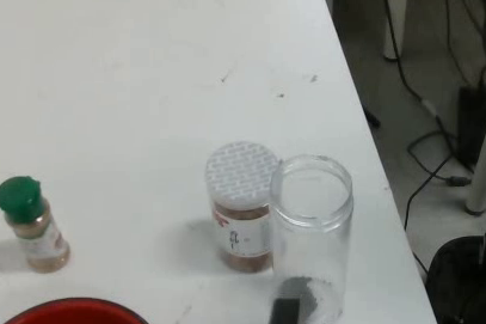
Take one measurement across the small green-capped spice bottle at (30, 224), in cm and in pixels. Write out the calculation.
Real size ≈ 3.4 cm
Edges: (14, 233), (50, 215)
Size in the image = √((50 - 14)² + (233 - 215)²) = 40 px
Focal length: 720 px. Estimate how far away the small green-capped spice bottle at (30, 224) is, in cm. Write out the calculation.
Depth = focal length · real size / size in the image = 720 · 3.4 / 40 = 61.2 cm
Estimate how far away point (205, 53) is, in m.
0.857
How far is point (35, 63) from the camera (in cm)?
83.1
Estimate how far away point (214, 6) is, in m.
0.902
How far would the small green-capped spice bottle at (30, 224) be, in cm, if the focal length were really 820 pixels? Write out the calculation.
Depth = focal length · real size / size in the image = 820 · 3.4 / 40 = 69.7 cm
